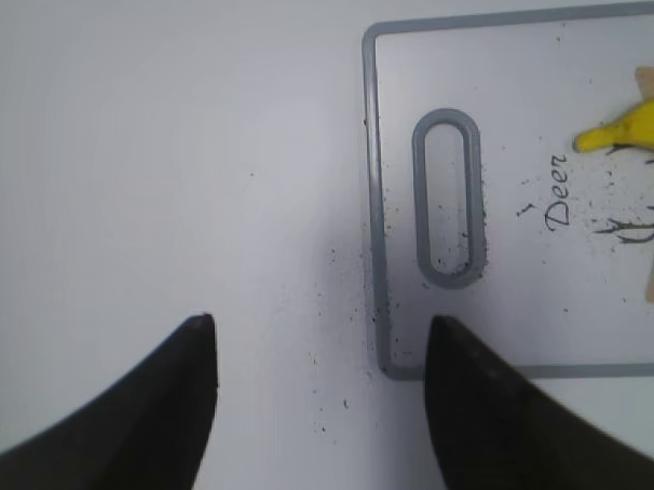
Prompt: What left-right and up-down translation of the end effector aligns it with the plastic banana, leaving depth alone?
[1] right by 6.8 inches / up by 0.5 inches
[2] left by 6.8 inches / up by 0.5 inches
Response: [1]

Prompt: Tell me how far the end effector's fingertips are from the cutting board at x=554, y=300.
[1] 4.9 inches
[2] 9.6 inches
[3] 18.9 inches
Response: [2]

Prompt: How far forward until the jaws are level with the plastic banana?
[1] 7.5 inches
[2] 24.6 inches
[3] 13.6 inches
Response: [1]

